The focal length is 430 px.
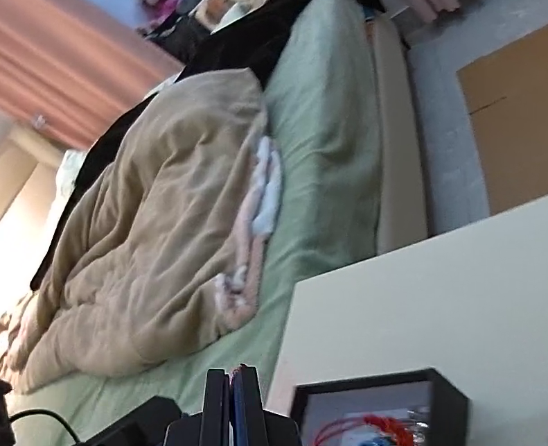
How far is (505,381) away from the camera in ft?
0.724

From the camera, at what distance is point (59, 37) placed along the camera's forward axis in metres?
1.752

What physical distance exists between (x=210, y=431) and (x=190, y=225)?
52.9 centimetres

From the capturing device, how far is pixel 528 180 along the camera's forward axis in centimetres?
81.4

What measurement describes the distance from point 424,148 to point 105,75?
5.144ft

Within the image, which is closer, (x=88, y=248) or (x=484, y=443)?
(x=484, y=443)

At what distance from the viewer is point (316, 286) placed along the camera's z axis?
41.3 cm

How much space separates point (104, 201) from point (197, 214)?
0.368 m

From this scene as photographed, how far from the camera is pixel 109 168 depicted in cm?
90.1

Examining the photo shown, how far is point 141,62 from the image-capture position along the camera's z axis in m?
1.839

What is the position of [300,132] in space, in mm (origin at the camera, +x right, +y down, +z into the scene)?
(44, -145, 680)

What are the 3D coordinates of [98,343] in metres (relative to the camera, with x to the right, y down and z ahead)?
(-0.283, 0.192, 0.629)

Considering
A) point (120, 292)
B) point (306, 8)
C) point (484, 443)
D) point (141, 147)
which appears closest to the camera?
point (484, 443)

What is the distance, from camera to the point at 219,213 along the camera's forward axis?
0.602 metres

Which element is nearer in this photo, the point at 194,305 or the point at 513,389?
the point at 513,389

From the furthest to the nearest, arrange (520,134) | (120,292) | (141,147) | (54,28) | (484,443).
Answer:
(54,28)
(520,134)
(141,147)
(120,292)
(484,443)

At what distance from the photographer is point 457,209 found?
93.5 centimetres

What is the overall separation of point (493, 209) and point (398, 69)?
53.0cm

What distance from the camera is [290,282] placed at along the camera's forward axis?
1.549ft

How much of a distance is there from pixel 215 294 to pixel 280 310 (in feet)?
0.270

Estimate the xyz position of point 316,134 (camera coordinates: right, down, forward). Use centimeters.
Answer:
(6.8, -13.8, 65.7)

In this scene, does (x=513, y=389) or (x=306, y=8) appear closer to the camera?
(x=513, y=389)

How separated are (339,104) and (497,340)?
0.577m
